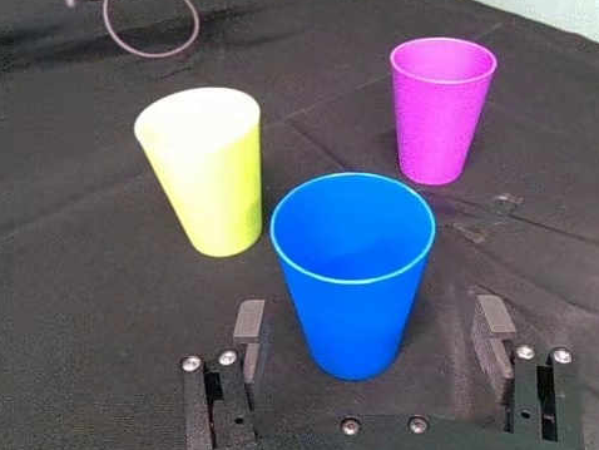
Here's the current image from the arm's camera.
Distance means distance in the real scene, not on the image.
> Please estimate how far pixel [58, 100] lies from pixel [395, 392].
398 mm.
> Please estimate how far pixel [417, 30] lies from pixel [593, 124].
231 mm.
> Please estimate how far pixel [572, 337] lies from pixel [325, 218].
139 mm.
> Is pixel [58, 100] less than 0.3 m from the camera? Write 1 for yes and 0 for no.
0
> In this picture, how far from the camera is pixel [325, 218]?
227 mm.
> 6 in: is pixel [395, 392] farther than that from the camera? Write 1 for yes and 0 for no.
1
